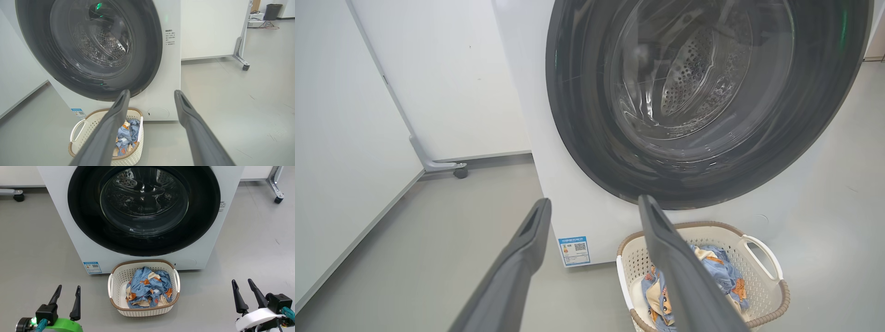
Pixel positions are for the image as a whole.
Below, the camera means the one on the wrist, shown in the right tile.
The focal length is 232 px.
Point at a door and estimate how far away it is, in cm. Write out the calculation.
Position in the image: (580, 139)
Opposite edges: (550, 104), (841, 104)
Apparent span = 841 − 550 = 291 px
Real span ≈ 46.0 cm
Depth = focal length × real span / apparent span = 232 × 46.0 / 291 = 36.7 cm
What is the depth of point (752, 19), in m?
0.337
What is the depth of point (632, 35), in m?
0.353
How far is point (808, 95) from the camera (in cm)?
36.5
